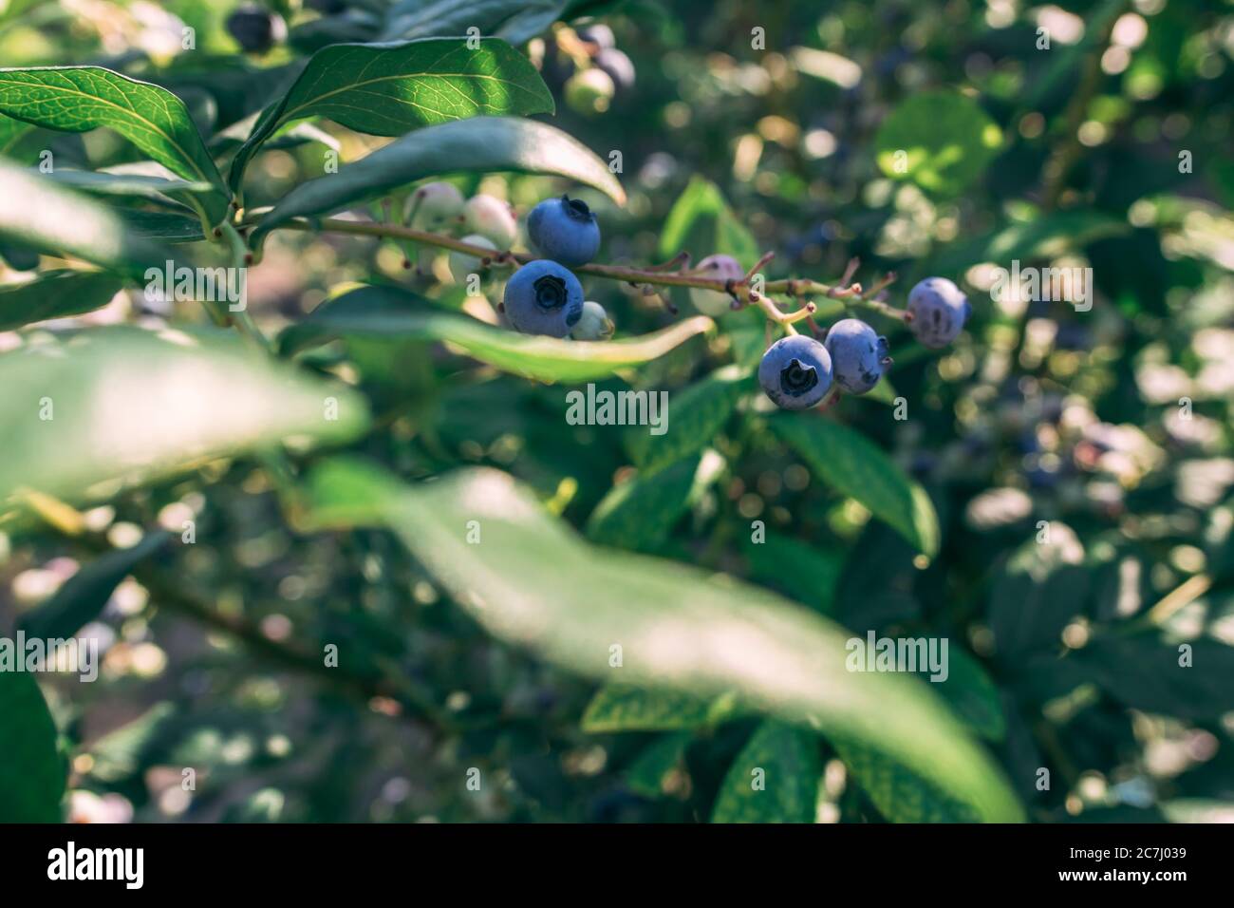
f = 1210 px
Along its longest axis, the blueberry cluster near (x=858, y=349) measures 4.0 cm.
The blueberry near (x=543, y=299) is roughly 1.4 cm across.
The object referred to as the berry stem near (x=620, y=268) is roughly 11.4 cm long.
